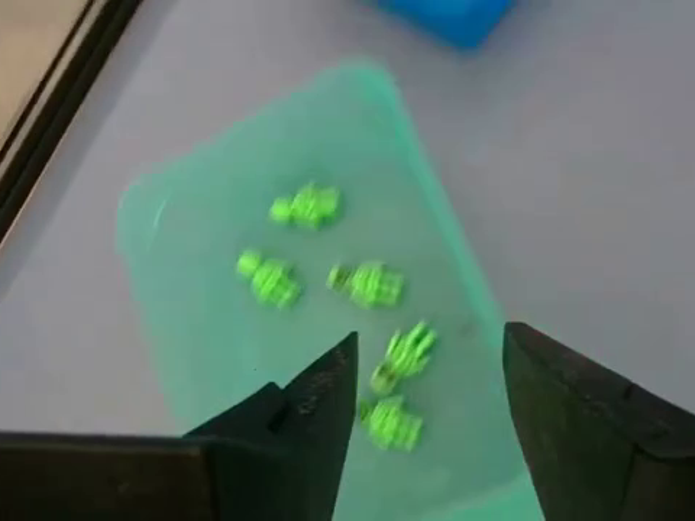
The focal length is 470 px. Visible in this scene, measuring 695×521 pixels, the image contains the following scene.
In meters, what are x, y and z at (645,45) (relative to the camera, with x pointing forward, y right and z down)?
(0.207, 0.137, -0.099)

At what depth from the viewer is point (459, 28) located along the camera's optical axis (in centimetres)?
20.7

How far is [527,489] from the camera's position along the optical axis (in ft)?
0.64

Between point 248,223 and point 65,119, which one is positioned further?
point 65,119

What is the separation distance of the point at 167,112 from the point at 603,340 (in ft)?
0.88

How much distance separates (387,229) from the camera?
232 mm

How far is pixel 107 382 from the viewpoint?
0.894 feet

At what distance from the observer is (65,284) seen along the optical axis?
0.963 ft

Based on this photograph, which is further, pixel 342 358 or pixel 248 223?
pixel 248 223

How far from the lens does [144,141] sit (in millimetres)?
292

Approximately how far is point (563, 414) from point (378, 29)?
0.768 ft

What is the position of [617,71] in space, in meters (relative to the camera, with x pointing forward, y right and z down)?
(0.209, 0.125, -0.088)

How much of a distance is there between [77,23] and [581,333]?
34.0cm

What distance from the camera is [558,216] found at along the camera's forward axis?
0.683 ft

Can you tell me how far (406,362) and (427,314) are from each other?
0.02 m

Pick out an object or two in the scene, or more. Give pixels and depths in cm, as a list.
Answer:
- green tray [184, 348]: 25.9 cm

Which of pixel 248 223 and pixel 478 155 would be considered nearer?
pixel 478 155

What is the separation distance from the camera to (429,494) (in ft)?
0.68
